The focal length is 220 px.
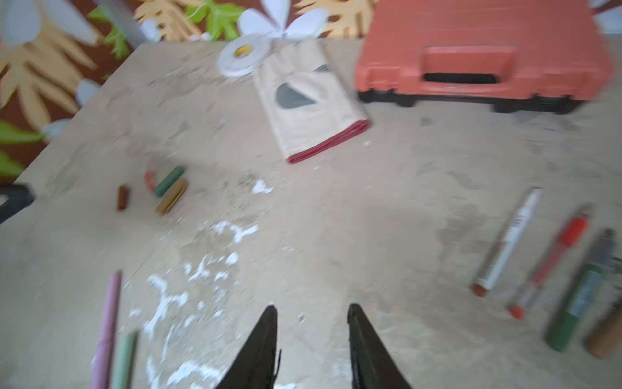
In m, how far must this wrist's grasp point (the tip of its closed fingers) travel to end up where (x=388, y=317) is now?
0.156

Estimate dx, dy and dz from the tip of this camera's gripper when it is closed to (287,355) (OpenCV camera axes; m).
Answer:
(-0.023, 0.100, 0.125)

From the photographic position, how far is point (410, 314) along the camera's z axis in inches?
8.35

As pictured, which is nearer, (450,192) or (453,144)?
(450,192)

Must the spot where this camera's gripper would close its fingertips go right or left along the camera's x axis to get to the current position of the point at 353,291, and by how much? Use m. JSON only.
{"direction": "right", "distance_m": 0.046}

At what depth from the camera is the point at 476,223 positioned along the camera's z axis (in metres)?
0.235

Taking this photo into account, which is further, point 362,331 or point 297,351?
point 297,351

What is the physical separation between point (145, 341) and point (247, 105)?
1.157 feet

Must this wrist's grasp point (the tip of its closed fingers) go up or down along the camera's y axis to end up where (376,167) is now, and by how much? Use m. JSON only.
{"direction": "up", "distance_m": 0.084}

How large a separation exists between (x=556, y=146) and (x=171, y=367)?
1.615 feet

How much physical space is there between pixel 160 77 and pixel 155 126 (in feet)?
0.521

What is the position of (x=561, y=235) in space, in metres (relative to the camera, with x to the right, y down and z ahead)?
(0.247, 0.038, 0.213)

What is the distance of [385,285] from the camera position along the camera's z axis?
228 millimetres

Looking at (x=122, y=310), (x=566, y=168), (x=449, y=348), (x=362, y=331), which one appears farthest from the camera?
(x=122, y=310)

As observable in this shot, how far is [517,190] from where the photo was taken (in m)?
0.240

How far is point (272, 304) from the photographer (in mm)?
243

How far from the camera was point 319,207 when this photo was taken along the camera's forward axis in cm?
28.2

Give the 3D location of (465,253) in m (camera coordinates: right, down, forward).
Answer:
(0.160, 0.057, 0.224)

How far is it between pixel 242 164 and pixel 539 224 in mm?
366

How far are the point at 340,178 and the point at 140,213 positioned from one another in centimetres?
31.6

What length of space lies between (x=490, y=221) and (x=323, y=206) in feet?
0.597

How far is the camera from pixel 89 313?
0.287m

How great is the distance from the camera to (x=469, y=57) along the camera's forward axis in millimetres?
271

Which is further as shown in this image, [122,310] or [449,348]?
[122,310]

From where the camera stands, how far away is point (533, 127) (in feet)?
0.875

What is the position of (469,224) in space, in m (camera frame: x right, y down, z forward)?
(0.173, 0.031, 0.236)

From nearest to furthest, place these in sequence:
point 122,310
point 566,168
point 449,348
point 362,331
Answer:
point 362,331
point 449,348
point 566,168
point 122,310
